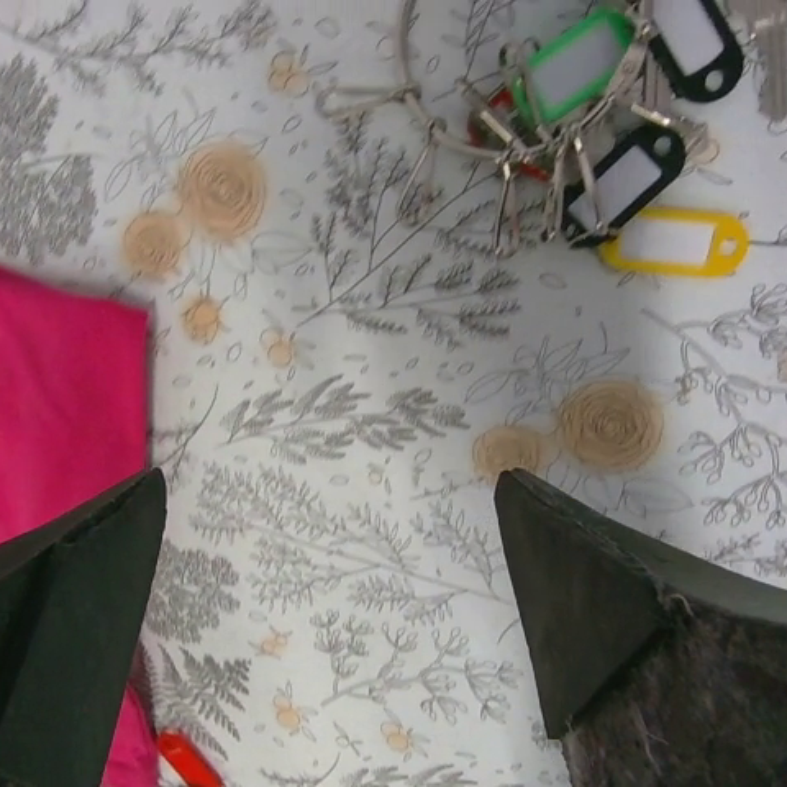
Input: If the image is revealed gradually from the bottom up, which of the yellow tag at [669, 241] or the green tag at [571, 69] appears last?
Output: The green tag
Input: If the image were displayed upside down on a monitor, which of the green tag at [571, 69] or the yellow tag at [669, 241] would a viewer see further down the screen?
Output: The green tag
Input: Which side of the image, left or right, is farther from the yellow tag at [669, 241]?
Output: Left
